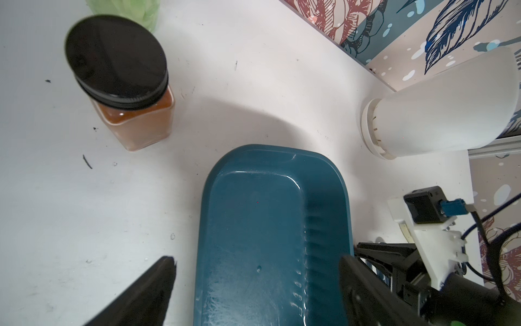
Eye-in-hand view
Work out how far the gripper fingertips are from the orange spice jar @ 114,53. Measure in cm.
12.2
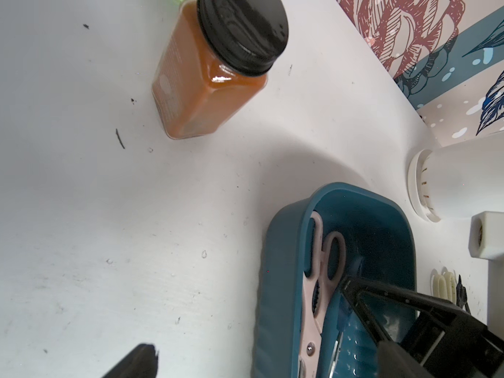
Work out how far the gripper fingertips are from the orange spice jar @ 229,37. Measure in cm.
12.2
